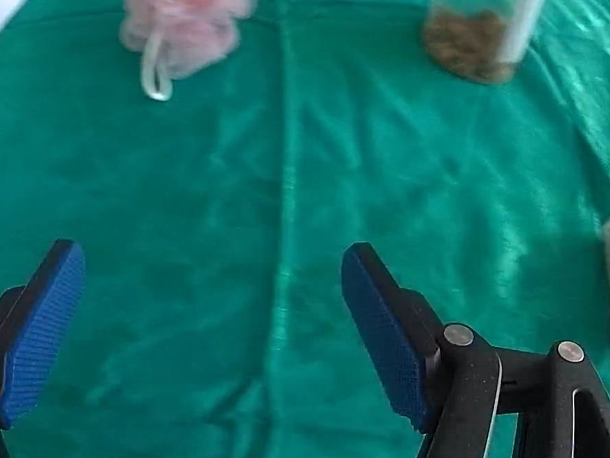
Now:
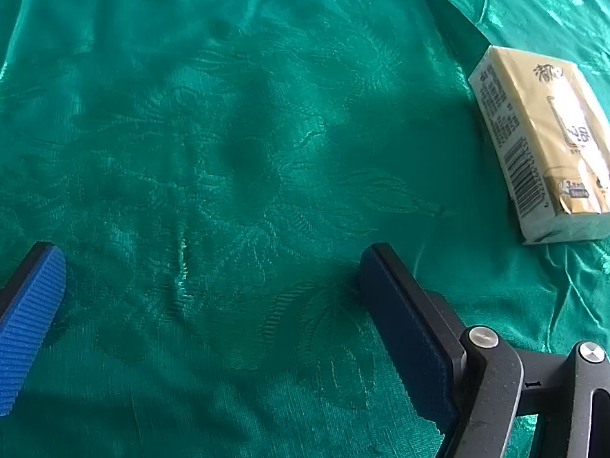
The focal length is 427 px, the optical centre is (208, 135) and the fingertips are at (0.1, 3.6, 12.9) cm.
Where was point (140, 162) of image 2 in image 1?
[411, 273]
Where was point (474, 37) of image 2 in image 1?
[609, 188]
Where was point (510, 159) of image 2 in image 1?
out of view
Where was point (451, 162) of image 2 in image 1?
[583, 288]
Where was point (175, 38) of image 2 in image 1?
[422, 170]
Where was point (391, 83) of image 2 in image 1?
[557, 226]
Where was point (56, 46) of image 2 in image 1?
[330, 160]
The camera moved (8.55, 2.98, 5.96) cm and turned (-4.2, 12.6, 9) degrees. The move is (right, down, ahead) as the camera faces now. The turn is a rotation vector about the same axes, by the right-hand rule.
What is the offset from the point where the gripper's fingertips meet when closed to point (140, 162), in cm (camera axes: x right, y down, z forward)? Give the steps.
Same point in image 1: (411, 273)
Lens distortion: too large to triangulate
Estimated depth ~ 14.3 cm
Right of the camera = (x - centre x) * depth / focal length = (140 - 208) * 14.3 / 427 = -2.3 cm
Down from the camera = (y - centre y) * depth / focal length = (162 - 135) * 14.3 / 427 = 0.9 cm
Offset = (right, down, depth) - fingertips = (-2.3, 0.9, 14.3) - (0.1, 3.6, 12.9) = (-2.4, -2.7, 1.4) cm
Would the fingertips close on that exact spot? no
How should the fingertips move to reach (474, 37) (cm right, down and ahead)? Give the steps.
Same point in image 1: (609, 188)
Lens distortion: too large to triangulate
Estimated depth ~ 17.4 cm
Right of the camera ~ 12.9 cm
Down from the camera ~ -4.7 cm
Offset = (right, down, depth) - fingertips = (12.9, -4.7, 17.4) - (0.1, 3.6, 12.9) = (12.8, -8.3, 4.5) cm
Would the fingertips close on that exact spot? no
